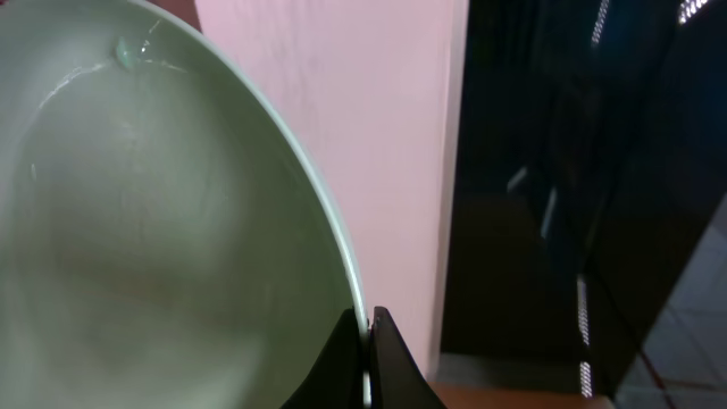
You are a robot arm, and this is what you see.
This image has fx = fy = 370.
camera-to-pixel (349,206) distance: 0.64 meters.
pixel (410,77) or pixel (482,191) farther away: Pixel (482,191).
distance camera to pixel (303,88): 0.54 meters.
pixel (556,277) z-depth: 1.08 meters.
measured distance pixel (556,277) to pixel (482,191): 0.38 meters.
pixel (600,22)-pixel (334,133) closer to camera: Pixel (334,133).
